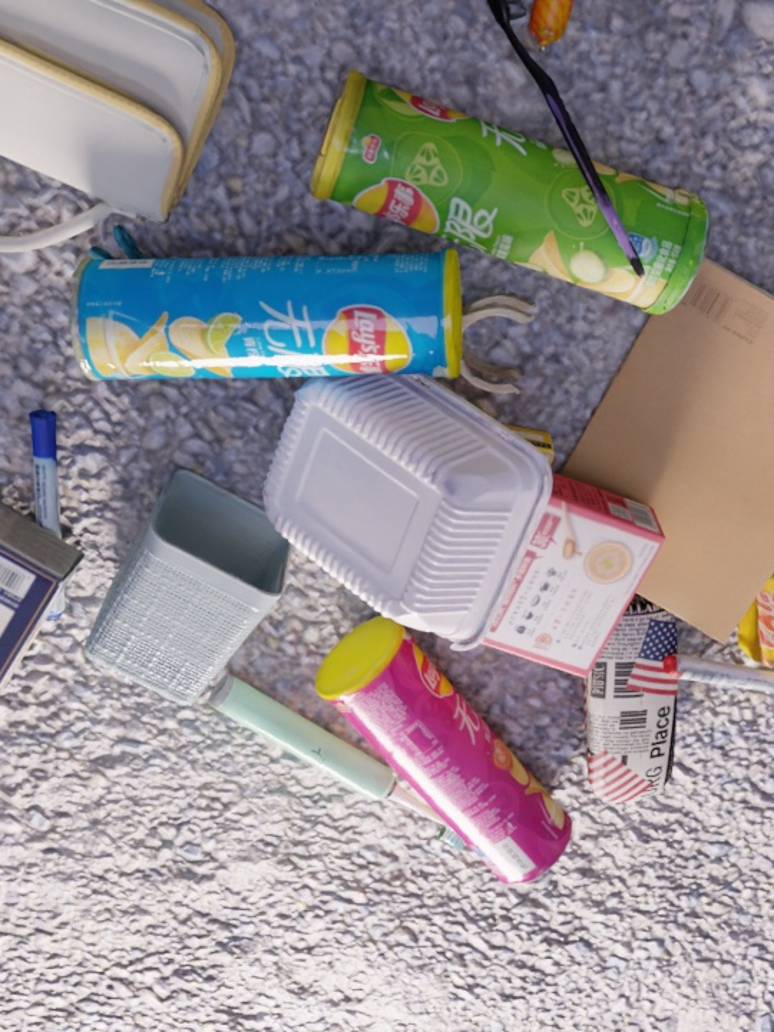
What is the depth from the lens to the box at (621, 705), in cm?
91.5
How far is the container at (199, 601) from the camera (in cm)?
83.4
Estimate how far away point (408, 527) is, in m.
0.738
